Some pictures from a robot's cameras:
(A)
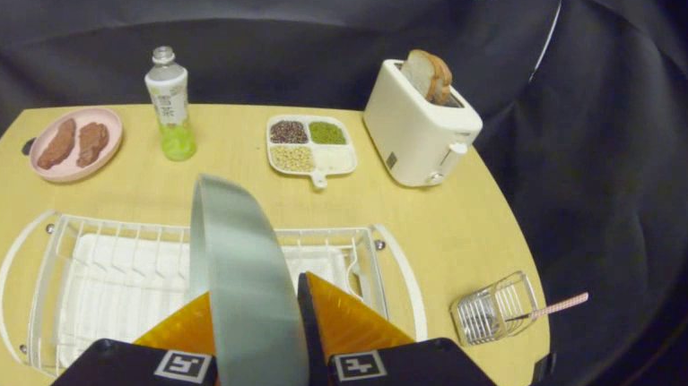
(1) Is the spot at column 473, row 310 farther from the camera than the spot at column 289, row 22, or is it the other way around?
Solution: spot at column 289, row 22
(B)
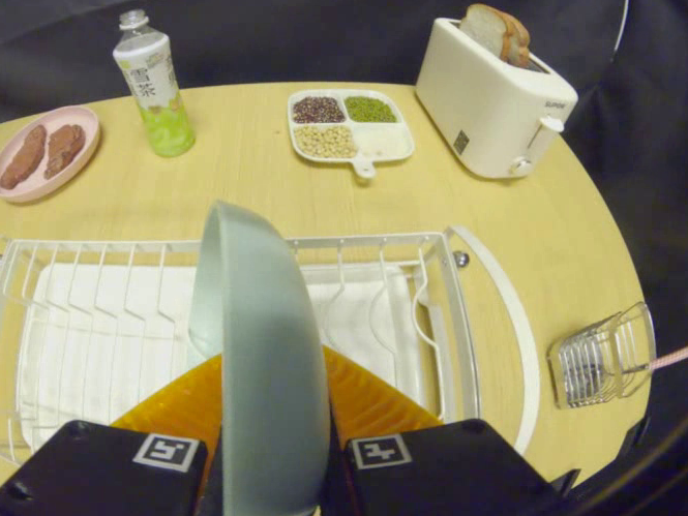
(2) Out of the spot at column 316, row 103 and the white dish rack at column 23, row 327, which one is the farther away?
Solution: spot at column 316, row 103
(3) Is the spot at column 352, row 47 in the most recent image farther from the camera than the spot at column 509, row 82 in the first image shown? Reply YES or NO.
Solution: NO
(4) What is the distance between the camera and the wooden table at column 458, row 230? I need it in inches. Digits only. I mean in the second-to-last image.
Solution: 20.0
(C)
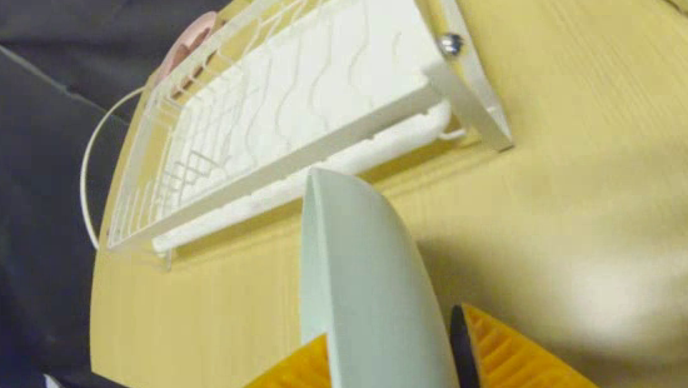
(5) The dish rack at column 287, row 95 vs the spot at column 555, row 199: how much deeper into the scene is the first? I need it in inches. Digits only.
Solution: 7.4
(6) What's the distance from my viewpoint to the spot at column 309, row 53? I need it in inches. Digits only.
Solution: 14.6
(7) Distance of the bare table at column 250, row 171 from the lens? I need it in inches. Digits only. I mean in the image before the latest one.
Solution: 15.3
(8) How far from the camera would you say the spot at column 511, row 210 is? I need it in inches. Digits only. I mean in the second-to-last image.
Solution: 16.6
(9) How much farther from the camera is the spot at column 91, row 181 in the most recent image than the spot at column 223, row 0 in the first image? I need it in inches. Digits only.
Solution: 22.0
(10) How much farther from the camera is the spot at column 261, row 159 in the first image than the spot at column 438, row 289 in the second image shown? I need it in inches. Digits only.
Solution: 6.5
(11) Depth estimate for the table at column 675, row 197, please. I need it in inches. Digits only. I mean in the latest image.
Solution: 5.1
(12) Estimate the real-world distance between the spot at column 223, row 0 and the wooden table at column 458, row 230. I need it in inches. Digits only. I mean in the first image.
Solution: 26.9
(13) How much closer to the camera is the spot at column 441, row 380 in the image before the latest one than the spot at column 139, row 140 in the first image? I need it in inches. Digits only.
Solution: 7.1
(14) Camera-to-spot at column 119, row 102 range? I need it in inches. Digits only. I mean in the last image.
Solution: 41.1
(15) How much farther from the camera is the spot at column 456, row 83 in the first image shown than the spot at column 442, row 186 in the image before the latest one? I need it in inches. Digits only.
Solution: 13.0
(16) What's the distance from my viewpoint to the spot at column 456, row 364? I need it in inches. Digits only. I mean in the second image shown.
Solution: 11.6
